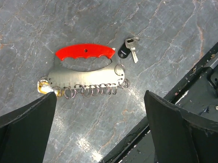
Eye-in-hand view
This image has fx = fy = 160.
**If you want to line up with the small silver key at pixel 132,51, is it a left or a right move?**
I'm going with right.

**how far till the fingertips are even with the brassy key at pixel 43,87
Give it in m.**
0.097 metres.

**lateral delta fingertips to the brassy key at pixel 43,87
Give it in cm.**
For the brassy key at pixel 43,87: 11.1 centimetres left.

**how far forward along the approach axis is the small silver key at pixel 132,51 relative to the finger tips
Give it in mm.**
171 millimetres ahead.

